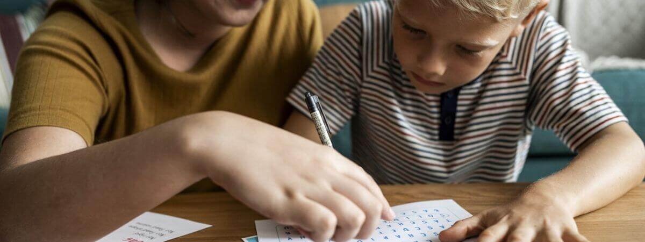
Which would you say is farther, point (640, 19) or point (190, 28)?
point (640, 19)

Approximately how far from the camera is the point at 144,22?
104 cm

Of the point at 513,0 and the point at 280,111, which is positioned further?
the point at 280,111

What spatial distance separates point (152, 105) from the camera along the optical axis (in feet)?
3.38

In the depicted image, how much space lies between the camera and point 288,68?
1.12m

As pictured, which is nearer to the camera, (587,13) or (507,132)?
(507,132)

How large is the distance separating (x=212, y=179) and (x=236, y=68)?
596 millimetres

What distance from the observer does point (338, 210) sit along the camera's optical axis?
0.48 m

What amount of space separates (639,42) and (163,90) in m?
1.86

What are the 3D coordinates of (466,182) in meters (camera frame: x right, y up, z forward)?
(0.29, -0.12, 1.11)

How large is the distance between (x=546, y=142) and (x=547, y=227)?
4.30 feet

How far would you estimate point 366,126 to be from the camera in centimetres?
111

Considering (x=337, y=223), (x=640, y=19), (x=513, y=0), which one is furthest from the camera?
(x=640, y=19)

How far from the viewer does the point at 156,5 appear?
1056 millimetres

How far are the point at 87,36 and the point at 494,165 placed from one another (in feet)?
2.56

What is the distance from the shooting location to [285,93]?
1104 mm

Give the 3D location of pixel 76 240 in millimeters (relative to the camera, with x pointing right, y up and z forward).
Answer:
(-250, -121, 558)

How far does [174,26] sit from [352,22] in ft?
1.12

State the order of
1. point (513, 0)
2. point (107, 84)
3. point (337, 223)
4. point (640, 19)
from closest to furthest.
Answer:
point (337, 223), point (513, 0), point (107, 84), point (640, 19)

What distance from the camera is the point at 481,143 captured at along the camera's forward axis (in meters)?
1.03

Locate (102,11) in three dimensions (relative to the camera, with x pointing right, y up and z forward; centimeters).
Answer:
(-39, 19, 97)

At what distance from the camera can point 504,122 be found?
1021mm

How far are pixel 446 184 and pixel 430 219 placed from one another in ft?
0.49
